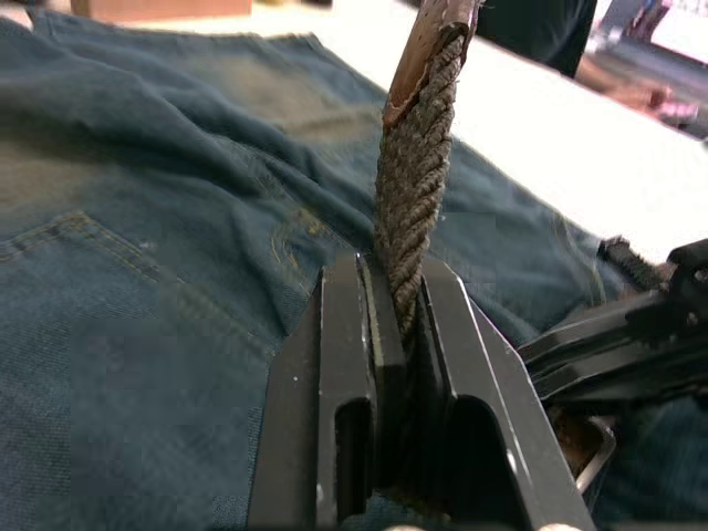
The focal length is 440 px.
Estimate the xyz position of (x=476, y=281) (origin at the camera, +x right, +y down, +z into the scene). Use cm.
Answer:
(7.7, 0.9, 26.8)

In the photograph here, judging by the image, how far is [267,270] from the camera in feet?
0.731

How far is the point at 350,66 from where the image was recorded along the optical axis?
0.501 meters

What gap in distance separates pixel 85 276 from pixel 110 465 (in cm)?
9.3

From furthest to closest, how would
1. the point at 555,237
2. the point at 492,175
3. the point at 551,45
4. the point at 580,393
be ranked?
the point at 551,45 > the point at 492,175 > the point at 555,237 > the point at 580,393

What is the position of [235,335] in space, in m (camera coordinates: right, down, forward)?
(-0.052, 0.031, 0.199)

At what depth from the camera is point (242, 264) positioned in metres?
0.226

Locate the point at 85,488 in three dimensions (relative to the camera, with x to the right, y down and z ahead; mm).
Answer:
(-84, 71, 139)

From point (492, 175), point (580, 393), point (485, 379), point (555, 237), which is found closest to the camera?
point (485, 379)

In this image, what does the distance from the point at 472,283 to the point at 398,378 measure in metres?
0.212

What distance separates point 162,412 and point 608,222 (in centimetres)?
39.8

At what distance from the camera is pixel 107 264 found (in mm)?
210

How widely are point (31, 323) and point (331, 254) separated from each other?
0.139 meters

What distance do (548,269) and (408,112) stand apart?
23.4 cm

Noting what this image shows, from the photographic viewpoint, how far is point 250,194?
261 millimetres

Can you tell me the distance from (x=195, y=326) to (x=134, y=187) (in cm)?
10.3

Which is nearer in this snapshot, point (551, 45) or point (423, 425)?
point (423, 425)

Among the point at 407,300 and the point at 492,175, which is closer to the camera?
the point at 407,300

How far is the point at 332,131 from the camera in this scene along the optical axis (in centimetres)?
36.7

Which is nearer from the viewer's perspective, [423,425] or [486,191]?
[423,425]

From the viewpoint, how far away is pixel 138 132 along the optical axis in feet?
0.846

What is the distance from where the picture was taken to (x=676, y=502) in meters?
0.178

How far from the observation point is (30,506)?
5.21 inches
